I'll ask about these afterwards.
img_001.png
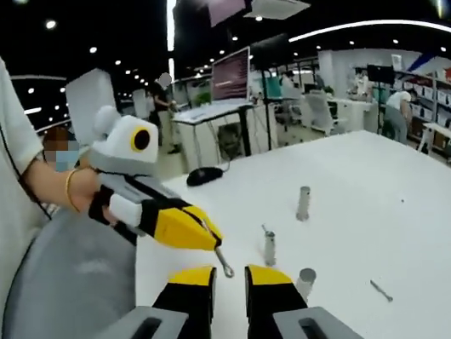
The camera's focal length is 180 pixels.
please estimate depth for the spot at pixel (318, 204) 34.2 centimeters
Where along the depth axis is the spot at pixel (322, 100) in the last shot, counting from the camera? 248.2 centimeters
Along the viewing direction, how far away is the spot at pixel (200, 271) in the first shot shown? 9.2 centimeters
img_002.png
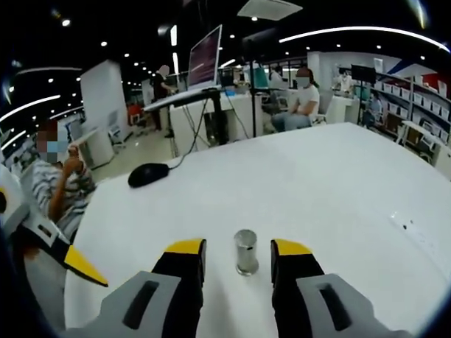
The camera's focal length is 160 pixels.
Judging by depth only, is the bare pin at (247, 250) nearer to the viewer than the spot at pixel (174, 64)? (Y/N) Y
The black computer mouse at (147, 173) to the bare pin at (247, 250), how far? 29.9 centimeters
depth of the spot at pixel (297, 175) 29.7 centimeters
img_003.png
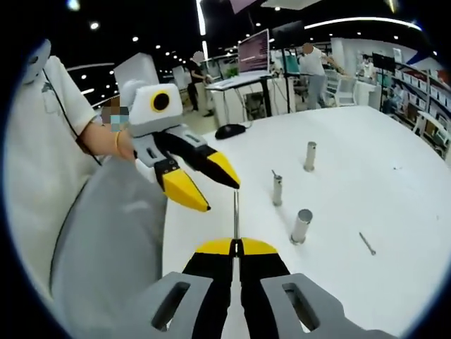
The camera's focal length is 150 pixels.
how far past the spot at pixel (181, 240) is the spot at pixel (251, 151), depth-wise 17.9 centimeters
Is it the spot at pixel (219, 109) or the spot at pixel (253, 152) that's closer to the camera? The spot at pixel (253, 152)
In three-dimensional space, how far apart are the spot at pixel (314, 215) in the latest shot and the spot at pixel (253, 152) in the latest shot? 23.5 centimeters
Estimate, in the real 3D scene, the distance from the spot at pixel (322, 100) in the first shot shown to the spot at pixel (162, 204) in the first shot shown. 309.1 centimeters
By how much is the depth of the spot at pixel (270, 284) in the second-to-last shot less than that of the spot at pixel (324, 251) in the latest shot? 3.6 centimeters
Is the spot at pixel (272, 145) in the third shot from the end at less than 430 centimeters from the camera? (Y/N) Y
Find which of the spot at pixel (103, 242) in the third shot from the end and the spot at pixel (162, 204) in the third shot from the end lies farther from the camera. The spot at pixel (103, 242) in the third shot from the end
